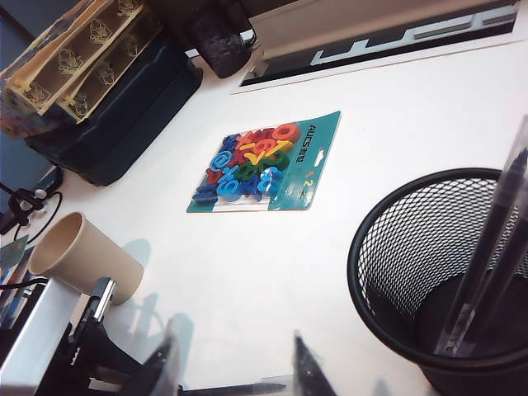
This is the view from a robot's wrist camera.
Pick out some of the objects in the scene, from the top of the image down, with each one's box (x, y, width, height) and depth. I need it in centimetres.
1. black mug: [183, 0, 73, 78]; 60.1 cm
2. black plastic box: [25, 32, 177, 154]; 59.3 cm
3. colorful magnet number pack: [187, 111, 154, 101]; 40.4 cm
4. black pen: [435, 116, 93, 240]; 15.0 cm
5. black mesh pen holder: [347, 168, 181, 228]; 20.9 cm
6. black pen: [457, 180, 71, 176]; 17.1 cm
7. beige cup: [29, 212, 114, 92]; 35.3 cm

